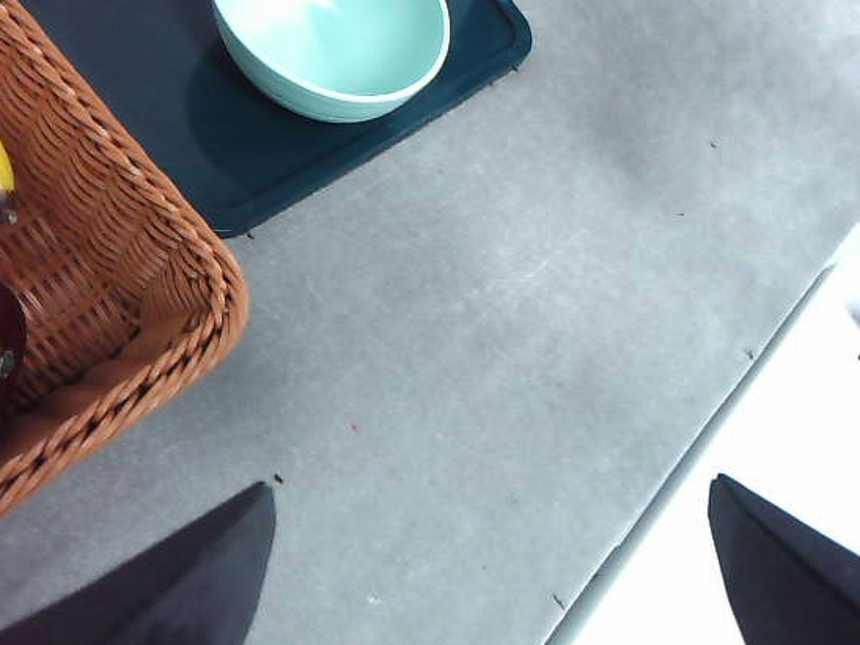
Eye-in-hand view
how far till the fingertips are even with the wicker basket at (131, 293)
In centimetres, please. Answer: 19.8 cm
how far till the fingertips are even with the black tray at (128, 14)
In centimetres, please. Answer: 29.4 cm
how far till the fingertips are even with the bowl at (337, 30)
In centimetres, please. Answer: 34.7 cm
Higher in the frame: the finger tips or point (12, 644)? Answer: The finger tips
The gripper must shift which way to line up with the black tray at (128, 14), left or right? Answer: Left
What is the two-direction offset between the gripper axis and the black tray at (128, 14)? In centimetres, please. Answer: 18.8 cm left / 9.2 cm up
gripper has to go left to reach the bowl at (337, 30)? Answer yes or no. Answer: Yes
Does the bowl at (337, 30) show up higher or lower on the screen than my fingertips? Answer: Higher
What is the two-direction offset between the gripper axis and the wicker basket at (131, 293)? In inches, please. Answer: 6.4 in left / 1.0 in down
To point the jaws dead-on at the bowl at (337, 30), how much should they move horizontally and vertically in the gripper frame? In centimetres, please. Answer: 9.3 cm left / 8.6 cm up
